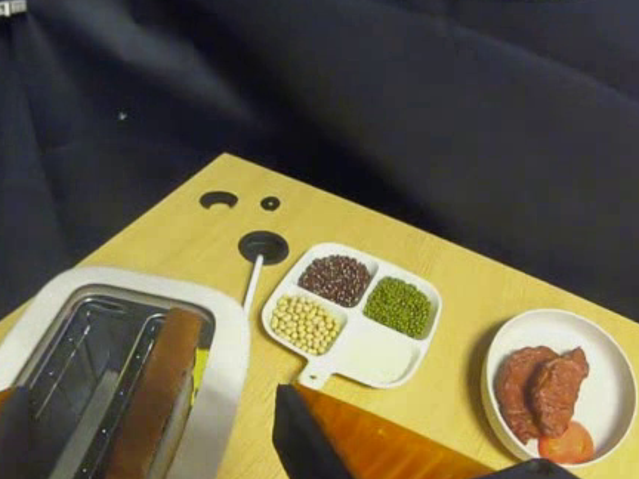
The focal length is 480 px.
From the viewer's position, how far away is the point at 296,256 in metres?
0.526

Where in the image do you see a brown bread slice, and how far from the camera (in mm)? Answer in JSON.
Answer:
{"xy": [150, 414], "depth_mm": 147}

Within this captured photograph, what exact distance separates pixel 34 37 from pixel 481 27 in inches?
24.72

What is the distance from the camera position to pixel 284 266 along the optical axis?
0.507 meters

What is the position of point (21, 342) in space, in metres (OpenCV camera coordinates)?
(-0.138, 0.060, 0.196)

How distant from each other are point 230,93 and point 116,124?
0.785 ft

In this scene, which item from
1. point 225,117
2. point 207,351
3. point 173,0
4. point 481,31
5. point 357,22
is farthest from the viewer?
point 225,117

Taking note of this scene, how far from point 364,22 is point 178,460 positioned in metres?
0.518

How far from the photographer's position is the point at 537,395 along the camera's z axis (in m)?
0.399

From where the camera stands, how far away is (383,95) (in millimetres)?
557

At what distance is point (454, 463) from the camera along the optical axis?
0.104m

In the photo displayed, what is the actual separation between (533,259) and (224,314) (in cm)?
50.1

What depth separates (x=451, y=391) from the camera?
42.7 centimetres

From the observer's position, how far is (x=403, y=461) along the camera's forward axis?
0.347 feet

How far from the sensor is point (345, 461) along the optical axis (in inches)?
4.21

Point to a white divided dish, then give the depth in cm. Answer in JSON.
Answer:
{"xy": [376, 355], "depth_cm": 42.5}

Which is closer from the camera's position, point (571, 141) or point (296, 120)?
point (571, 141)

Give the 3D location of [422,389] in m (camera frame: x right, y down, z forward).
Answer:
(0.102, 0.154, 0.422)

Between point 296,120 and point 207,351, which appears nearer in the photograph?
point 207,351

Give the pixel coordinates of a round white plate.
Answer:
[607, 383]
